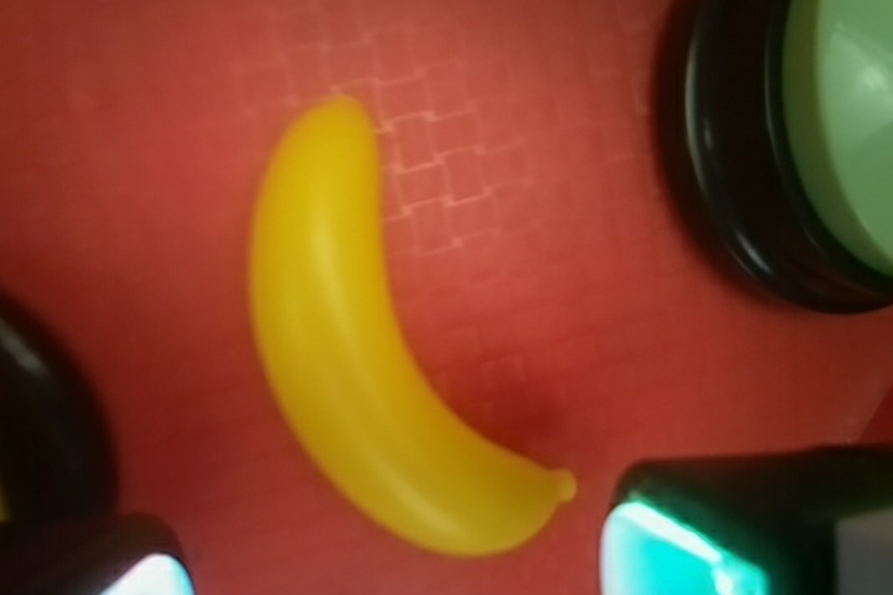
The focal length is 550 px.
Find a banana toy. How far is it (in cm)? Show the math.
Pixel: (365, 356)
Endpoints: (269, 164), (491, 556)
Apparent size = √((491 − 269)² + (556 − 164)²) = 450 px
True size ≈ 8.1 cm
Distance = focal length × true size / apparent size = 550 × 8.1 / 450 = 9.9 cm
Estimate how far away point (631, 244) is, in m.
0.119
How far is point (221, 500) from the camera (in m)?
0.118
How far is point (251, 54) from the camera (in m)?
0.103
